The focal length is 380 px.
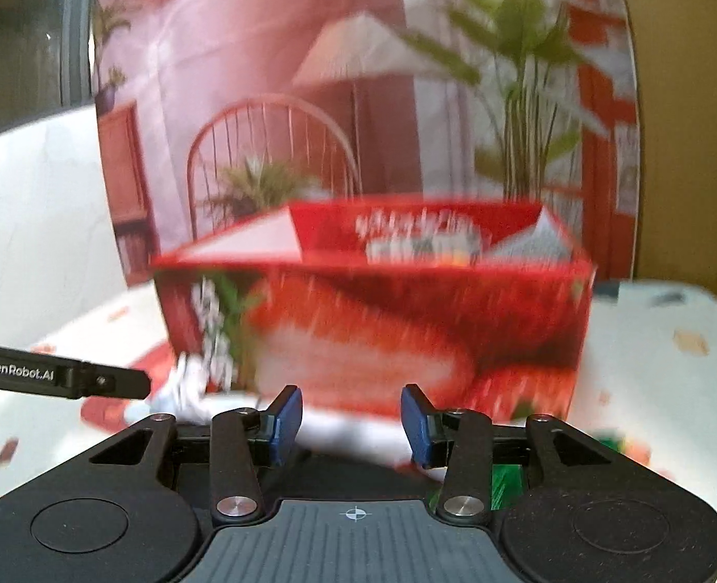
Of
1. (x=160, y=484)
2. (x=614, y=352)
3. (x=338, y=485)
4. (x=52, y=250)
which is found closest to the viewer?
(x=160, y=484)

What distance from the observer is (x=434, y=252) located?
0.428 metres

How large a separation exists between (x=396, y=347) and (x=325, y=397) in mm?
69

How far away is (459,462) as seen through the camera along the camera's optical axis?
6.9 centimetres

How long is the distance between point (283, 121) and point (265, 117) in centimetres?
4.1

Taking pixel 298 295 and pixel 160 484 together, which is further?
pixel 298 295

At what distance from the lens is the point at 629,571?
0.033m

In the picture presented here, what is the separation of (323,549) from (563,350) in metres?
0.181

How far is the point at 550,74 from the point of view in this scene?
0.511 meters

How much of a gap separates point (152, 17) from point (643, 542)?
3.632ft

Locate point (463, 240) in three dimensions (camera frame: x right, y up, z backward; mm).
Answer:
(114, 57, -411)

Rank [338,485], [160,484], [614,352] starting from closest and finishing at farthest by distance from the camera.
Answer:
[160,484]
[338,485]
[614,352]

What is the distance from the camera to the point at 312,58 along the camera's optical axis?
62.6 centimetres

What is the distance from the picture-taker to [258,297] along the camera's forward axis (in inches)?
9.80

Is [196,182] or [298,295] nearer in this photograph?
[298,295]

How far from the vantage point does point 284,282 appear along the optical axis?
236mm

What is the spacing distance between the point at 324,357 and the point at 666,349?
0.352 meters

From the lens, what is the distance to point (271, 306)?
0.247m

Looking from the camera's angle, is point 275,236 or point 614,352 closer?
point 614,352

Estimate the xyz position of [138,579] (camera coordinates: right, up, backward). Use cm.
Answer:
(-3.0, -3.9, -3.5)

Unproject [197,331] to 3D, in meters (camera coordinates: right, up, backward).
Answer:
(-0.128, -0.031, -0.287)

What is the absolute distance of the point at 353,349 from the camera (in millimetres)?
235

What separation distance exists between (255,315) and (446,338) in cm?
12.7
